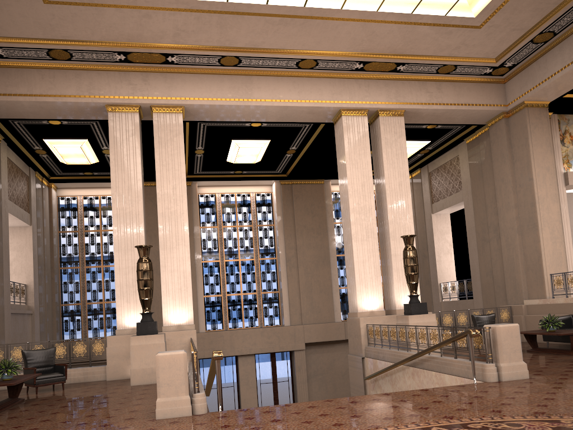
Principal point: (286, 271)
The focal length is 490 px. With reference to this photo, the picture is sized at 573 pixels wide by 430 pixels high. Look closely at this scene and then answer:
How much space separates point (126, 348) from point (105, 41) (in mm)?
6695

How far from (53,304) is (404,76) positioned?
44.4 ft

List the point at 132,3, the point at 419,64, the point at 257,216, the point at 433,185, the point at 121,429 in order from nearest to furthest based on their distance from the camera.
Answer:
the point at 121,429 → the point at 132,3 → the point at 419,64 → the point at 433,185 → the point at 257,216

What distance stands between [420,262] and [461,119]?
660cm

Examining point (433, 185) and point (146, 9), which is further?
point (433, 185)

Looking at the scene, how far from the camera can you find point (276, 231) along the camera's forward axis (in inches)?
764

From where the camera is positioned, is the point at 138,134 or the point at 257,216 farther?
the point at 257,216

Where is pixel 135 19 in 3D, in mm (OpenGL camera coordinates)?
(-3064, 5094, -9981)

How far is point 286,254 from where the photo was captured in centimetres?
1908

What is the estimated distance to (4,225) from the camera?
1304 centimetres

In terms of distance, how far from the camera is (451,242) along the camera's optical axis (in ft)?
60.3

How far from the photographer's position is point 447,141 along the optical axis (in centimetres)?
1645

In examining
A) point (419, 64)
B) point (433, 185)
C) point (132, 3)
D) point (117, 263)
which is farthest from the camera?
point (433, 185)

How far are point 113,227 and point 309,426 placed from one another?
7.96m

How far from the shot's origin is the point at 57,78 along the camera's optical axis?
444 inches

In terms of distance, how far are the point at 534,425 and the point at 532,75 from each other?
1100cm

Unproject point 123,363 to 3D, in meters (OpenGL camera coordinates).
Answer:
(-3.60, -2.03, -10.87)

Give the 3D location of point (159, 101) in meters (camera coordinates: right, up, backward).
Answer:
(-3.01, 4.03, -11.70)

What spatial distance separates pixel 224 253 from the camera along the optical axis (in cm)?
1921

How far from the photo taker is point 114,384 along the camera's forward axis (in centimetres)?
994

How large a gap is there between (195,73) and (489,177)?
897 centimetres

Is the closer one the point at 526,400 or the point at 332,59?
the point at 526,400

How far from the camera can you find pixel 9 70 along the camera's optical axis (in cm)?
1108
